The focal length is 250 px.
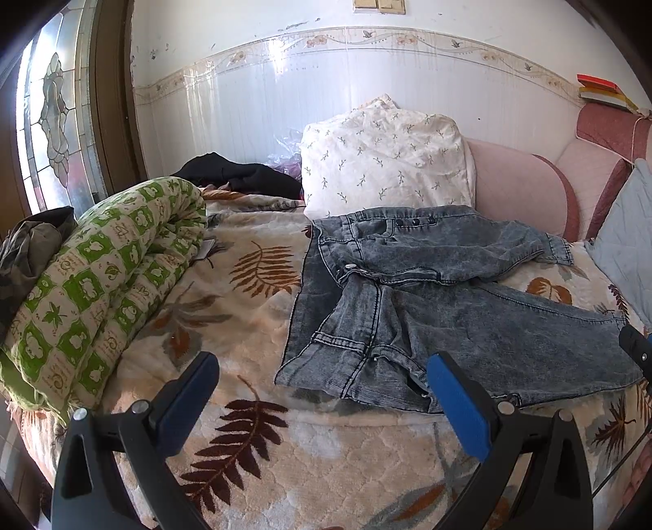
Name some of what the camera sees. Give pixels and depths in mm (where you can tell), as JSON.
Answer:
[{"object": "white pillow", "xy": [387, 162], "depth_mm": 440}, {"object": "window", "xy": [49, 122]}, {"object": "black garment", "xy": [241, 175], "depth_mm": 574}, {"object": "green quilt", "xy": [102, 277]}]

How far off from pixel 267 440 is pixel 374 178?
0.45 meters

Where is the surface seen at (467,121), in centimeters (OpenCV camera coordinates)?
(49.1, -53.4, 61.1)

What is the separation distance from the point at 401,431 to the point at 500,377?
0.414 ft

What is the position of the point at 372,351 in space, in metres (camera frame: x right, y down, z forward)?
(0.050, 0.069, 0.234)

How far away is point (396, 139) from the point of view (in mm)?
470

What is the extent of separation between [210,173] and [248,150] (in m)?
0.30

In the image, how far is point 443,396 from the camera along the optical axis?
3.45 inches

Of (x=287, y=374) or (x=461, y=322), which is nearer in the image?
(x=287, y=374)

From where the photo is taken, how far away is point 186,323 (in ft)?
0.97

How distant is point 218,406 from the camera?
20.6cm

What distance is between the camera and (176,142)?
84.4 cm

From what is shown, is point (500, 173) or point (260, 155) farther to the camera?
point (260, 155)

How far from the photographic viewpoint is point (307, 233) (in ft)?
1.65

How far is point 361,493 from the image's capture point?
0.14 m

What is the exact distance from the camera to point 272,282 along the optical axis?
372 millimetres

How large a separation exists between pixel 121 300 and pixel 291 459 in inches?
10.94
